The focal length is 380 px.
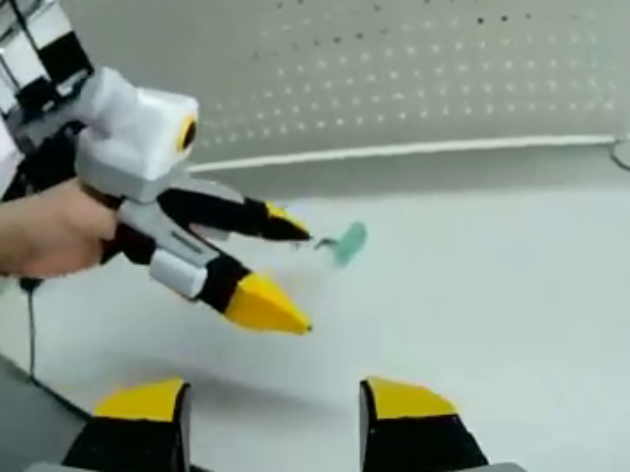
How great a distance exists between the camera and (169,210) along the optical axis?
0.863ft

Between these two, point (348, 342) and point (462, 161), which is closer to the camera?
point (348, 342)

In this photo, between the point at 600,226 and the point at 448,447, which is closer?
the point at 448,447

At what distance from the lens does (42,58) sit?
2133 mm

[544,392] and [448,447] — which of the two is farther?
[544,392]

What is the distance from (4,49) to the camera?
3596 mm

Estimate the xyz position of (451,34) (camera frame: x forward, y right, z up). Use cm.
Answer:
(32.7, 14.4, 19.8)

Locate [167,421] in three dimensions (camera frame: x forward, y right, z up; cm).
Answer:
(8.0, -3.5, -4.6)

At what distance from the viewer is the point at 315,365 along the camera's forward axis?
0.283 metres

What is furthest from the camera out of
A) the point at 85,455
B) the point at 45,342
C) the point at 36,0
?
the point at 36,0

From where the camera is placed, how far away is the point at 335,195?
0.427 meters

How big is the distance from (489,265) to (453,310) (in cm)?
5.4

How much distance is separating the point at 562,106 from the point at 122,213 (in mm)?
436

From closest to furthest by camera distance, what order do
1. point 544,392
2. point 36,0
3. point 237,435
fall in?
1. point 544,392
2. point 237,435
3. point 36,0

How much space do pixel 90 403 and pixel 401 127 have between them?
1.488ft

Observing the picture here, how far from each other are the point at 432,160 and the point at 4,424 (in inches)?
23.66

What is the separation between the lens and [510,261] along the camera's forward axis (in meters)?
0.294

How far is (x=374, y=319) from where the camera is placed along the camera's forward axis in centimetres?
29.9

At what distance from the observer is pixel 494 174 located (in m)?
0.373

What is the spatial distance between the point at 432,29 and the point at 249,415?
0.388m

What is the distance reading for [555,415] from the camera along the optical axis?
19.4 centimetres

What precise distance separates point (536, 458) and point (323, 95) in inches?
16.23

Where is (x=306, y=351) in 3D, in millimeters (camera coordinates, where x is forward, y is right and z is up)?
(295, -5, -93)
